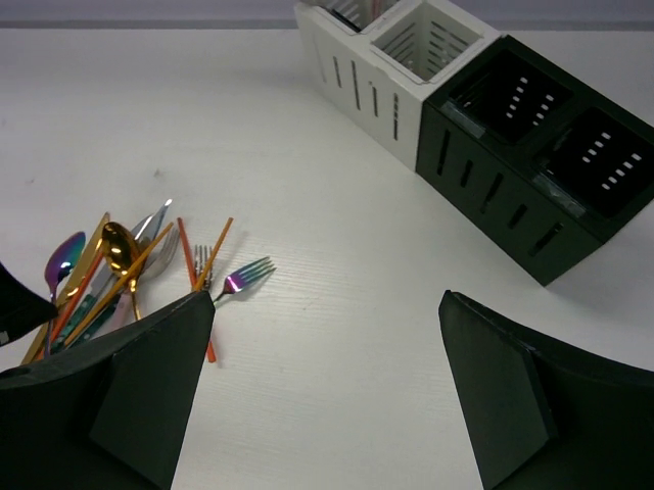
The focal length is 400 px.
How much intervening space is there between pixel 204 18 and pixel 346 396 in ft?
1.962

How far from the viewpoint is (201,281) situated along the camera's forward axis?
44.9cm

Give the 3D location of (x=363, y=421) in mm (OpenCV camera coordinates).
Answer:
(39, 173, 390)

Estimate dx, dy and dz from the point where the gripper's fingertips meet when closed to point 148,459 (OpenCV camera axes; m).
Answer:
(-0.043, 0.032, -0.051)

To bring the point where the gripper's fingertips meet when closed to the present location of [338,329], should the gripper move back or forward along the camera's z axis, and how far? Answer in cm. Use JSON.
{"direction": "forward", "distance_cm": 27.7}

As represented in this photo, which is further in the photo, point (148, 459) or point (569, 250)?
point (569, 250)

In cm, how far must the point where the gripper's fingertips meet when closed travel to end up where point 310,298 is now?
29.6

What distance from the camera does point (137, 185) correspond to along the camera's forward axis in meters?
0.530

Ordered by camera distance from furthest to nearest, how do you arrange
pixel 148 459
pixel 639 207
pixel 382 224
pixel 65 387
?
pixel 382 224 → pixel 639 207 → pixel 148 459 → pixel 65 387

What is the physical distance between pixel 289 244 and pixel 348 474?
0.243 m

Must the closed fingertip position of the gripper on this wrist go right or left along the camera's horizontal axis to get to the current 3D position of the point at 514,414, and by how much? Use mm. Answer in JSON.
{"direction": "right", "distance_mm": 42}

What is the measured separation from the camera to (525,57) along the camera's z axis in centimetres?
35.9

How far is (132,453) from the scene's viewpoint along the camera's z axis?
0.297 ft

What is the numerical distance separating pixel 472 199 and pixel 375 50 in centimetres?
17.6

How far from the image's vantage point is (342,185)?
48.6 centimetres

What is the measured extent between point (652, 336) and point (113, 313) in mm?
563

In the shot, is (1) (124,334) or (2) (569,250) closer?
(1) (124,334)

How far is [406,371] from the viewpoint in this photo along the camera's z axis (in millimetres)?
401

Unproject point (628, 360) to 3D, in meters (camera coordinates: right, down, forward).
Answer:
(0.289, 0.111, 0.376)

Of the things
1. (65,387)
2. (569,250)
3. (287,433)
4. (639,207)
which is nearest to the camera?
(65,387)

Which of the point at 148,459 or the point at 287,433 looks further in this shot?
the point at 287,433

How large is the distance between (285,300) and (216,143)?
0.785ft

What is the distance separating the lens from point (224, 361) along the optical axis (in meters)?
0.430

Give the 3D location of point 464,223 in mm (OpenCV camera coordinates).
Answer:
(157, -23, 448)

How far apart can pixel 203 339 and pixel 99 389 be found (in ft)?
0.204

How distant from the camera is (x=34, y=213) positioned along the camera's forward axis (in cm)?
53.8

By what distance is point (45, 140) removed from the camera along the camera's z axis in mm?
583
